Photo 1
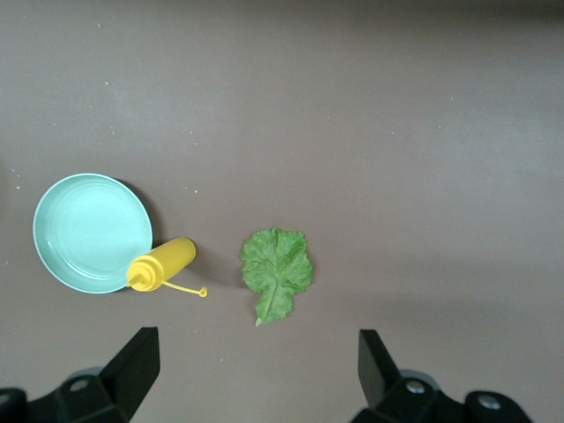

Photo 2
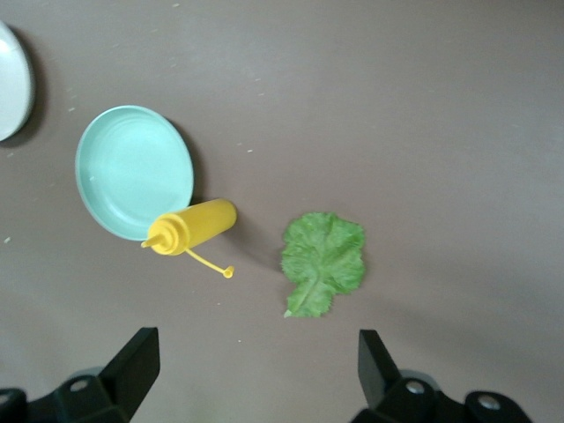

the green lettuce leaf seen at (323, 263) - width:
11.2 cm
